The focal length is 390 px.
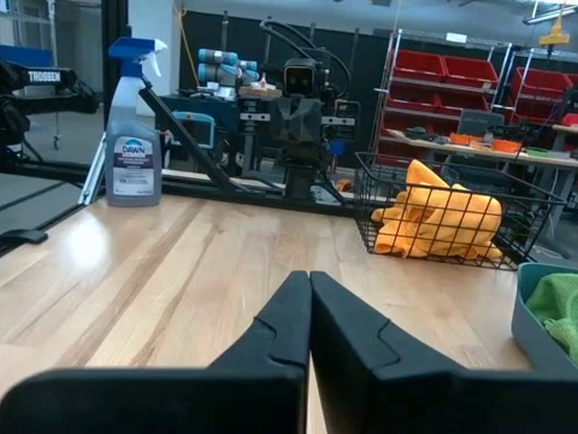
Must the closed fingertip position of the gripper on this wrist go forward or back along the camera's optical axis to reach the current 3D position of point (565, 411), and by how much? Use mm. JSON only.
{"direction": "back", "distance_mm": 72}

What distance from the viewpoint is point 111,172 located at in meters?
0.641

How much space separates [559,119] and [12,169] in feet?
14.157

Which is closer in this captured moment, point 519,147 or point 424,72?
point 519,147

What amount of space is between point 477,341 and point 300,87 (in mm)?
413

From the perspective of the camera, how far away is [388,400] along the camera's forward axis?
0.054 m

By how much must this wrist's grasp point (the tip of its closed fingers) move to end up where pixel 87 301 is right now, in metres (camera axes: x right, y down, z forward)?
(-0.215, 0.069, 0.285)

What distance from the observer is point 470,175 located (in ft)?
11.907

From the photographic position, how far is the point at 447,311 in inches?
18.69

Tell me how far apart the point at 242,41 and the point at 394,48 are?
1.567 m

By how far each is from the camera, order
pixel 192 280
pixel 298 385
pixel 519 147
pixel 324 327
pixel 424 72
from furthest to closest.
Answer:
1. pixel 424 72
2. pixel 519 147
3. pixel 192 280
4. pixel 324 327
5. pixel 298 385

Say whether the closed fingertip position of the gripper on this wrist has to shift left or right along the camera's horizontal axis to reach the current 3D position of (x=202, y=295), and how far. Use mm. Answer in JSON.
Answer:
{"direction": "left", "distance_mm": 103}

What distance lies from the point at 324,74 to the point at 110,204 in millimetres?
418

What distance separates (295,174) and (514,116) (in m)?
3.951

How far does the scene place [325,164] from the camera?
0.744m

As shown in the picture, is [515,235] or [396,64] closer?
[515,235]

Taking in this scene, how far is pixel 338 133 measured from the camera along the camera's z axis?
608mm

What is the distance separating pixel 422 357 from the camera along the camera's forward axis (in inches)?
2.46

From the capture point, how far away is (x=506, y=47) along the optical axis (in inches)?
159.34

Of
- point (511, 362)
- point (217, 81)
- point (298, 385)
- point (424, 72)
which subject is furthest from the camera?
point (424, 72)

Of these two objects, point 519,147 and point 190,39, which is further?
point 190,39

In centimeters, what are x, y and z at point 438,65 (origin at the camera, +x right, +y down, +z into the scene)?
(146.7, -148.2, 388.2)

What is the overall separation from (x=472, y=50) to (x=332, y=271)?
437.1cm

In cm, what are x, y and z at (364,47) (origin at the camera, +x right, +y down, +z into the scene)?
(78.6, -177.3, 412.7)

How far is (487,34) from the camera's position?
4.055 metres

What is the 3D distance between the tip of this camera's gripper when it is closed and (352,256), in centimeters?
49.2

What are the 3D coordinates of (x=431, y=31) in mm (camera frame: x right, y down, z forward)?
(1452, -1884, 4030)
